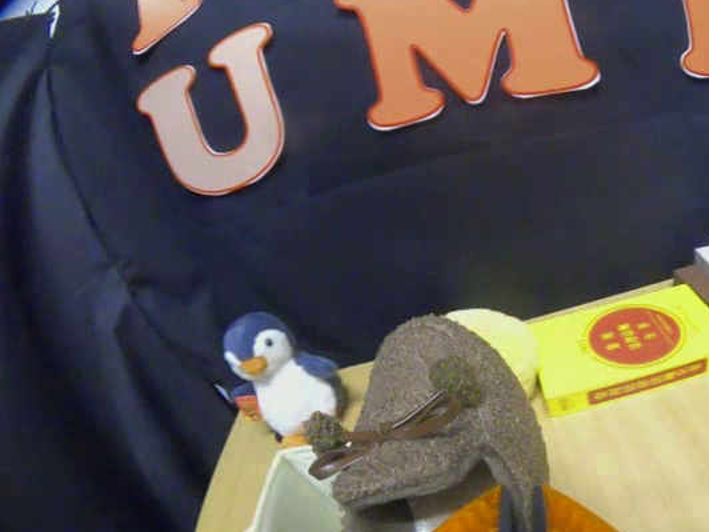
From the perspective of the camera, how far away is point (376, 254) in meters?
0.76

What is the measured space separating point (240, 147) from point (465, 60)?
40.1cm

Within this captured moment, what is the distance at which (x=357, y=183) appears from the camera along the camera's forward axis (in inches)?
27.99

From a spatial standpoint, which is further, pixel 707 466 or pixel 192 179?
pixel 192 179

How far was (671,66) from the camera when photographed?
0.50 metres

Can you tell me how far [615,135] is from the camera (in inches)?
22.53

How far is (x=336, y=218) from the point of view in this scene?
29.50 inches

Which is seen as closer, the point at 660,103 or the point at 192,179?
the point at 660,103

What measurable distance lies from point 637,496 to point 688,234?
1.805 ft

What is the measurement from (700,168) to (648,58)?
0.24 meters

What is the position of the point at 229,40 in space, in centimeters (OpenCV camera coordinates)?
(-26.5, -44.1, 65.3)

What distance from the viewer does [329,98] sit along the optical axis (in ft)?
2.14

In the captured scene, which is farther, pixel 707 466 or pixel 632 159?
pixel 632 159

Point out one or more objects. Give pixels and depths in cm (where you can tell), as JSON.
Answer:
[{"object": "brown fuzzy shoe", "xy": [440, 420]}, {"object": "toy penguin", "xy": [276, 375], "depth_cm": 57.9}, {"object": "yellow book", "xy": [639, 346], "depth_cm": 45.0}]

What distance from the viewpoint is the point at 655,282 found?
2.121 ft

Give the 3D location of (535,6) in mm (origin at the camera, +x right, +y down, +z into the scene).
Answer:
(213, -458, 508)

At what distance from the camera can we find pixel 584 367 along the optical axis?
46.2 centimetres

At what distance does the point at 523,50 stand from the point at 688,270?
48.6cm
